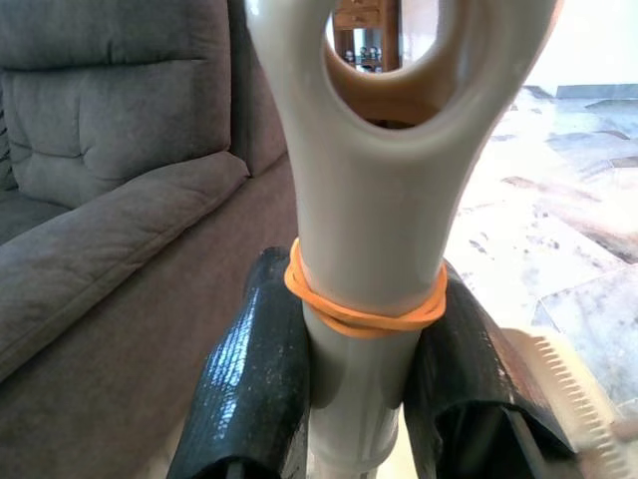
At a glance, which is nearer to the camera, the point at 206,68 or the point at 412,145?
the point at 412,145

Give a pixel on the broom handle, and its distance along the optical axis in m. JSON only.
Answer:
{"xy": [384, 200], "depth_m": 0.064}

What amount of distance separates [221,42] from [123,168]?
0.317 meters

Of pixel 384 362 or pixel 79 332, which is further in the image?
pixel 79 332

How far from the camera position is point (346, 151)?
0.061 metres

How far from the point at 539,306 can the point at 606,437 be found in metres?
0.771

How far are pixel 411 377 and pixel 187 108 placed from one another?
79.8cm

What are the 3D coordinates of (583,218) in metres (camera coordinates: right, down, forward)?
(0.861, -0.069, 1.339)

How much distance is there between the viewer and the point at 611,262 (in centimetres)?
115.2

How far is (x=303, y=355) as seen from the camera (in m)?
0.063

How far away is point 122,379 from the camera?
2.076ft

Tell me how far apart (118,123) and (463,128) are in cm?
87.9

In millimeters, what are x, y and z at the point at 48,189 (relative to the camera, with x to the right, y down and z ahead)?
(-651, -118, 961)

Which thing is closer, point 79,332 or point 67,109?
point 79,332

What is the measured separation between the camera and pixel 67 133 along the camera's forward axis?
88.4cm

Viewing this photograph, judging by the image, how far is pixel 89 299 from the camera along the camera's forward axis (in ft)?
1.833

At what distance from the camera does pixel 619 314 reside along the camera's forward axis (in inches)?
39.35

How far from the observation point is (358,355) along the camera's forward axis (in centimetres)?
6.3
